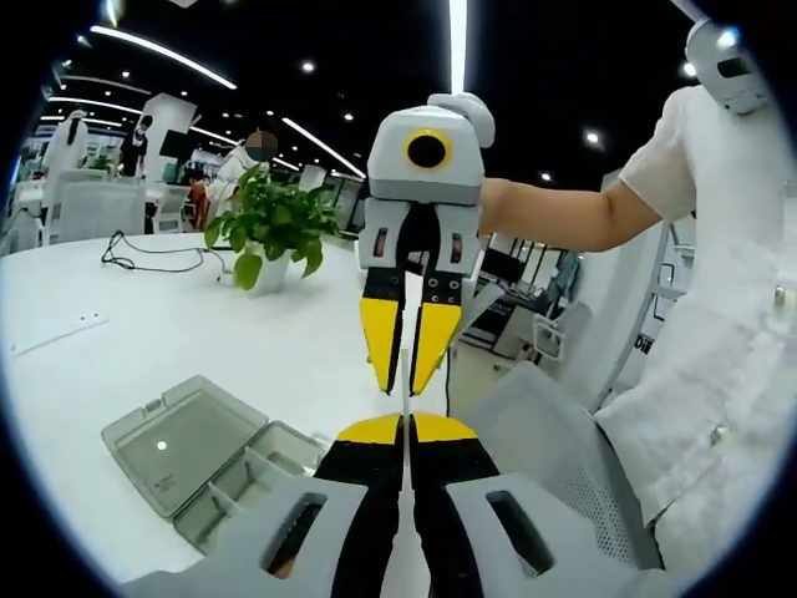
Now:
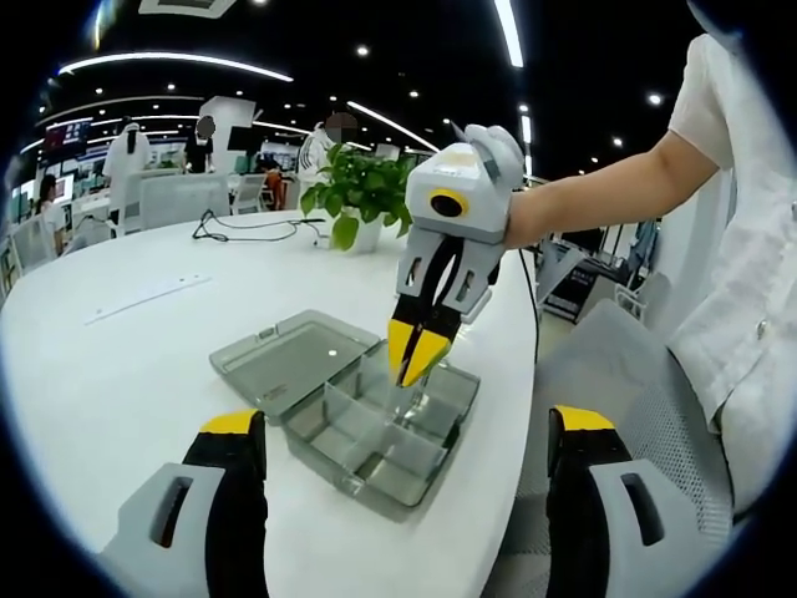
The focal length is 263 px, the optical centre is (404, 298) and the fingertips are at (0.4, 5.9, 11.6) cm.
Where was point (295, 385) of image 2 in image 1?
[183, 478]
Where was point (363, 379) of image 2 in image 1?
[251, 467]
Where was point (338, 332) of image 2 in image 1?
[226, 406]
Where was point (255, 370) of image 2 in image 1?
[145, 452]
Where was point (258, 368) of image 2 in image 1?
[148, 449]
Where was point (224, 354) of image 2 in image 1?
[115, 429]
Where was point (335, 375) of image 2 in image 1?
[218, 471]
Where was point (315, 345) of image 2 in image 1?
[204, 421]
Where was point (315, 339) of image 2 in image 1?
[204, 412]
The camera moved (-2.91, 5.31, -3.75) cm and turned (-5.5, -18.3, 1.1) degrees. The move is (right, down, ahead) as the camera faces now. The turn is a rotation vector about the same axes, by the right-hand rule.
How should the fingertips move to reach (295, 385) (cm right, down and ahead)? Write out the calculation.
Match in image 1: (183, 478)
Lens distortion: too large to triangulate
Depth ≈ 22.0 cm
Right of the camera ≈ -10.1 cm
Down from the camera ≈ 8.1 cm
Offset = (right, down, depth) − fingertips = (-10.1, 8.1, 22.0) − (0.4, 5.9, 11.6) = (-10.5, 2.2, 10.4) cm
Between the fingers? no
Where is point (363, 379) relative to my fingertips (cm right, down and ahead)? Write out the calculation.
Match in image 1: (251, 467)
Lens distortion: too large to triangulate
Depth ≈ 26.2 cm
Right of the camera ≈ -4.3 cm
Down from the camera ≈ 8.5 cm
Offset = (right, down, depth) − fingertips = (-4.3, 8.5, 26.2) − (0.4, 5.9, 11.6) = (-4.7, 2.6, 14.6) cm
Between the fingers? no
